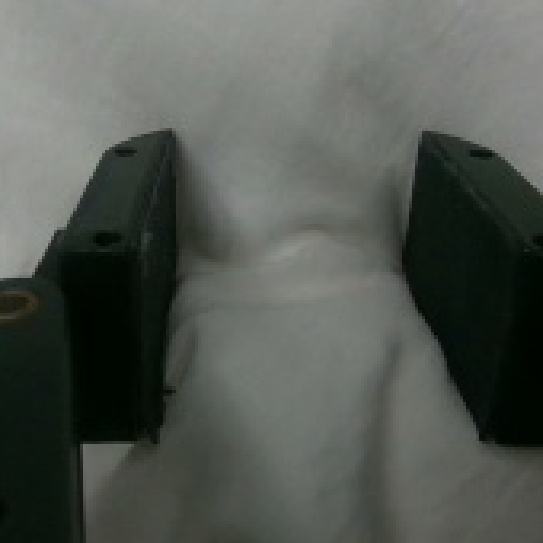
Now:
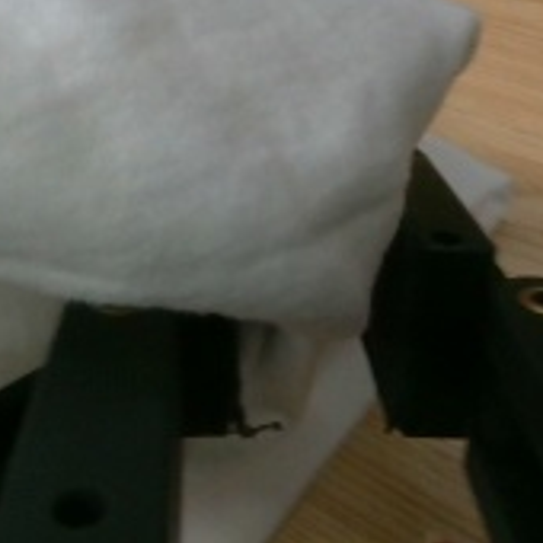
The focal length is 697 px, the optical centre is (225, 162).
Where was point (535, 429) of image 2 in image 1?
on the gripper
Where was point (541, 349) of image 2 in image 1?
on the gripper
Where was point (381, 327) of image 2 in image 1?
on the gripper
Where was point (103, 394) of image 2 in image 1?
on the gripper
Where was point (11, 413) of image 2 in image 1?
on the gripper
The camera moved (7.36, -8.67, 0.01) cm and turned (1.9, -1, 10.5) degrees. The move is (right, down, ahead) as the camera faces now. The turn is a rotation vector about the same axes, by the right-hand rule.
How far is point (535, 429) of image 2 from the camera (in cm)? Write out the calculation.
Match in image 1: it moves with the camera, so can't triangulate
Depth by eye: about 6.0 cm
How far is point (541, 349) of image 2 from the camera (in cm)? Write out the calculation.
Match in image 1: it moves with the camera, so can't triangulate
Depth by eye: about 6.5 cm
